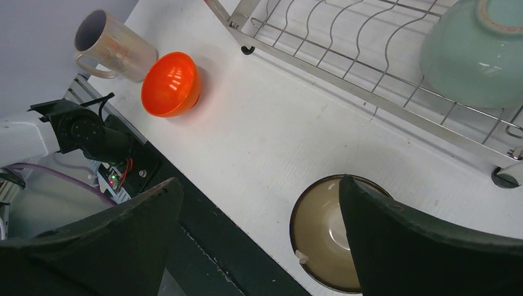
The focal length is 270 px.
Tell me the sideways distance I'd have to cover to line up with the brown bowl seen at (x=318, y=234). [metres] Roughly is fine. 0.07 metres right
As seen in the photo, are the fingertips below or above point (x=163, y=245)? above
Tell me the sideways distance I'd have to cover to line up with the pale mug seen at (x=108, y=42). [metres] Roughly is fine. 0.26 metres left
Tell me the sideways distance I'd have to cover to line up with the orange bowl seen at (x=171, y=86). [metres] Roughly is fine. 0.16 metres left
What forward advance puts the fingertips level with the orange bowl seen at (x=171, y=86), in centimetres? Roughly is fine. ~30 centimetres
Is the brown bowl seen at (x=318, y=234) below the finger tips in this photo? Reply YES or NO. YES
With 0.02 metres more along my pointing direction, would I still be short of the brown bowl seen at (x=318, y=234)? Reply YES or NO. YES
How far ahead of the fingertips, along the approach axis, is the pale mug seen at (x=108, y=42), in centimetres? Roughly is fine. ~35 centimetres
